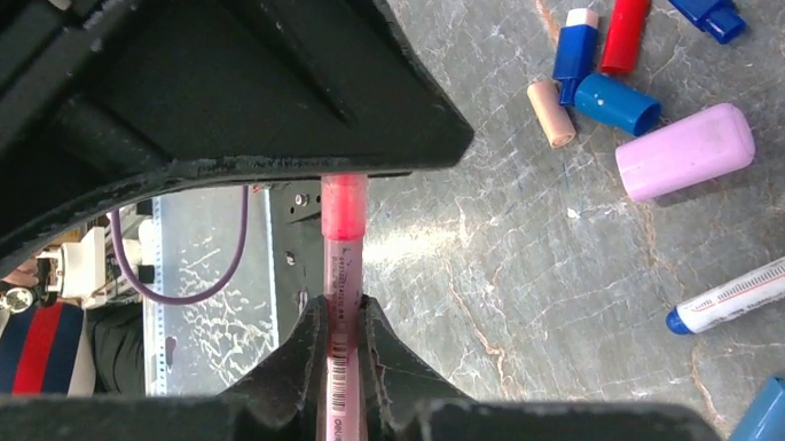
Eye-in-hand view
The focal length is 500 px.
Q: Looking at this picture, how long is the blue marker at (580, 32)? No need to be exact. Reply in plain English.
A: In the real world, the longest dimension of the blue marker at (580, 32) is about 4 centimetres.
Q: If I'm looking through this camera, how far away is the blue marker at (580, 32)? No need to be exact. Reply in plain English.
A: The estimated depth of the blue marker at (580, 32) from the camera is 21 centimetres.
